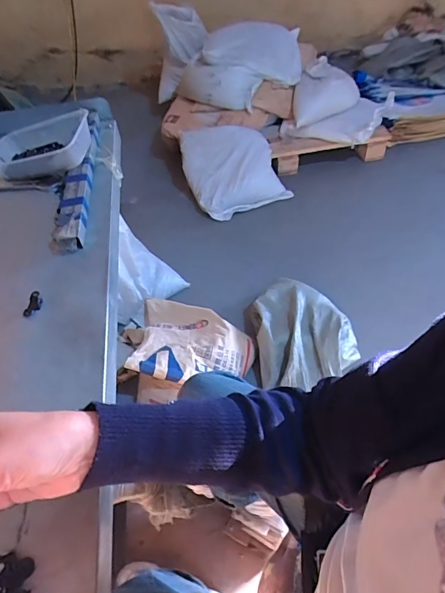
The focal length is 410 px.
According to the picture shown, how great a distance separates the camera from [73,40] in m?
2.326

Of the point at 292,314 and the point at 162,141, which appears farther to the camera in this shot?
the point at 162,141

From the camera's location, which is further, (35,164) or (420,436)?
(35,164)

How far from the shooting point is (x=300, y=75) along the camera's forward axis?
6.184 ft

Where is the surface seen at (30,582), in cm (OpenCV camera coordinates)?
(-13.5, 20.2, 28.6)

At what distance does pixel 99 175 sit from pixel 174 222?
127.3 centimetres

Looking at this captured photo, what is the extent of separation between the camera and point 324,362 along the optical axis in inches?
49.72

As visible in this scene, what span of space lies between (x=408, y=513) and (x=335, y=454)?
3.75 inches

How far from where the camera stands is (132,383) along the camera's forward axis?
1290mm

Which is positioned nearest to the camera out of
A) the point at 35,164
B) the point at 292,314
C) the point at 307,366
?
the point at 35,164

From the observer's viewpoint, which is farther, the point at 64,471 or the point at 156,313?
the point at 156,313

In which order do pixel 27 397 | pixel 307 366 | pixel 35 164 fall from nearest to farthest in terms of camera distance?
pixel 27 397, pixel 35 164, pixel 307 366

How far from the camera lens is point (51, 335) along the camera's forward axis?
1.375ft

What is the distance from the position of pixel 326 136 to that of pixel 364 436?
193.5cm

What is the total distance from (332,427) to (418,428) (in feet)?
0.280

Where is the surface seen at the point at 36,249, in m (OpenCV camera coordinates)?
(-0.239, -0.061, 0.521)

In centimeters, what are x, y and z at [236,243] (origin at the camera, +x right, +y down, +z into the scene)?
(6.2, -24.3, 185.3)

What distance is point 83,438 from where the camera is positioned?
0.248 m

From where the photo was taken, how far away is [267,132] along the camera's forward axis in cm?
199.9

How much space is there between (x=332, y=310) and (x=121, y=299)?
2.388 ft

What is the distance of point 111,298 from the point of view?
1.530ft

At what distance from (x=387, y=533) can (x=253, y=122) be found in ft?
6.669

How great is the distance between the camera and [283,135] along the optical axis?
6.552ft
